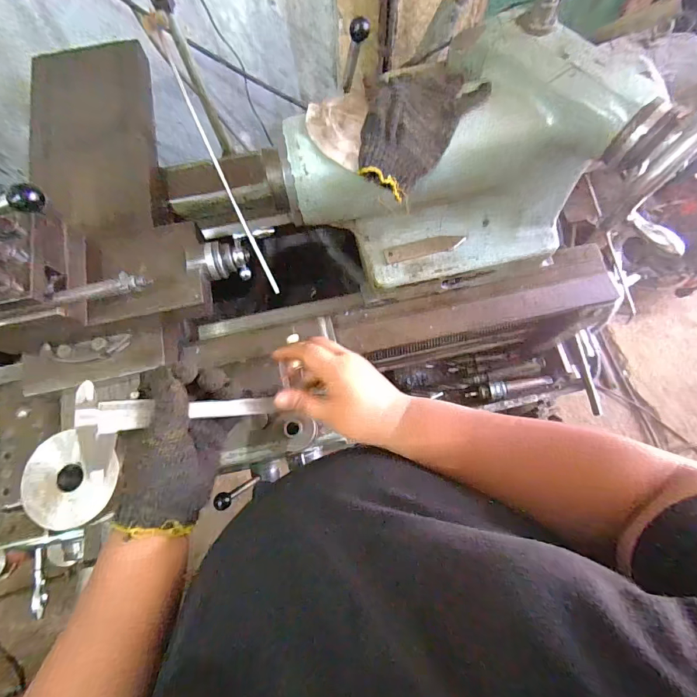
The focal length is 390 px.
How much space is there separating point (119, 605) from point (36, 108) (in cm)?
84.3

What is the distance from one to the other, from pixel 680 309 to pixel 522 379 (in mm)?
996

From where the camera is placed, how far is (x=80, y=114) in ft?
2.292

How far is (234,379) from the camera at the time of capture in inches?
21.07

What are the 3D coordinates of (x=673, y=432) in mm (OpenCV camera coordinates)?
(1133, 294, 1362)

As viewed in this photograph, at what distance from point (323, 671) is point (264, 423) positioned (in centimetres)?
42.2

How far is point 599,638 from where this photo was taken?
15.2cm

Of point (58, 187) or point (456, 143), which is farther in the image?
point (58, 187)

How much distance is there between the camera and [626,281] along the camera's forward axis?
1.020m

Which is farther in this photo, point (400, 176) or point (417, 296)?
point (417, 296)

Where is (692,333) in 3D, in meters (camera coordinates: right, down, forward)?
(1.303, -0.056, 1.478)

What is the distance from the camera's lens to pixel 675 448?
1.346 metres

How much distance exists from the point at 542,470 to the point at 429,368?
2.210ft

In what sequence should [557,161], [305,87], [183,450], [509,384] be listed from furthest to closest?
[305,87]
[509,384]
[557,161]
[183,450]

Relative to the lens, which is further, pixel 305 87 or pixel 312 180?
pixel 305 87

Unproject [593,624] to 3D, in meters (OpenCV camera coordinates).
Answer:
(0.099, 0.111, 0.157)

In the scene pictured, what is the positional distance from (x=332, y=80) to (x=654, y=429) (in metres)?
1.530

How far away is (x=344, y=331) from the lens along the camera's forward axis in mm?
693

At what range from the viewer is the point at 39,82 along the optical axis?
0.726 meters

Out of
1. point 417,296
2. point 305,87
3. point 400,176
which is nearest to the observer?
point 400,176

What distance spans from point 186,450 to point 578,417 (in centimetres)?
143.8

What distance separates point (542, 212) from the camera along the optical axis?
2.005 ft

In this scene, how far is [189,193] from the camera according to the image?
76.0cm
